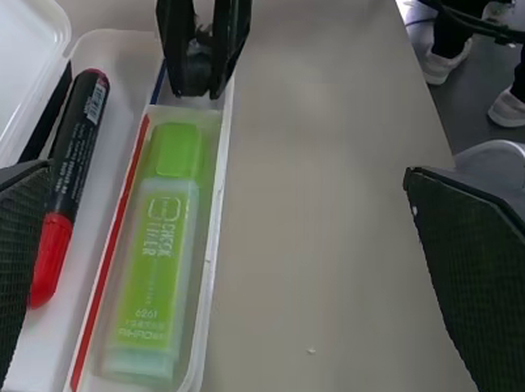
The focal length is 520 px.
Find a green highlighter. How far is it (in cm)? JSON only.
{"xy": [142, 348], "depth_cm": 16.8}
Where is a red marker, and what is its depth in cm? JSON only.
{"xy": [72, 149], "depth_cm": 21.8}
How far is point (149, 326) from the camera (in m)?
0.173
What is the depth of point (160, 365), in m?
0.163
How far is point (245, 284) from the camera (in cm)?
19.7
